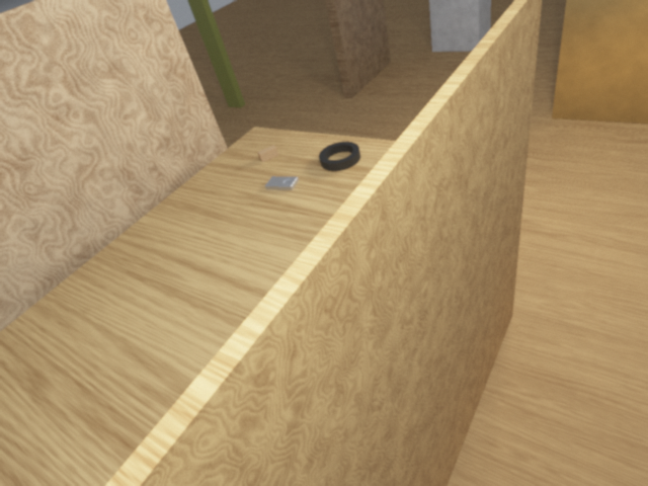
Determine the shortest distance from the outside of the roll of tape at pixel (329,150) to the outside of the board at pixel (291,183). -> 2.9 inches
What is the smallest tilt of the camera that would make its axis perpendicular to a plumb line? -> 40°
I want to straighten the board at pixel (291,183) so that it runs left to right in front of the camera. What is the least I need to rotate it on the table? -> 21°
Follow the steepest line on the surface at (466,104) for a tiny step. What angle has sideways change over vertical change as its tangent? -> 0°
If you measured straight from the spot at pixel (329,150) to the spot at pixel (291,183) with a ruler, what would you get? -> 6.1 inches
